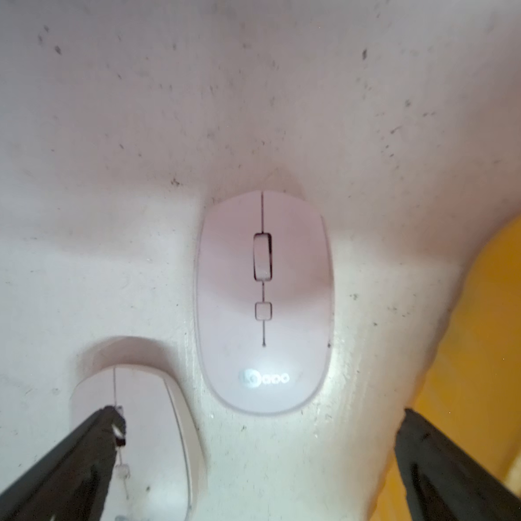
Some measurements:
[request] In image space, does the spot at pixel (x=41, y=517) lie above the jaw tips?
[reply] no
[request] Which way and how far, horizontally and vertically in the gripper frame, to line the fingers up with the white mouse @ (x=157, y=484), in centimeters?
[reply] left 4.6 cm, then down 6.4 cm
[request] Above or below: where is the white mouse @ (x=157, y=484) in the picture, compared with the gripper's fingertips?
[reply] below
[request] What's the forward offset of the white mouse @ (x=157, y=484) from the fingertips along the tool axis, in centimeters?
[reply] 1.9 cm
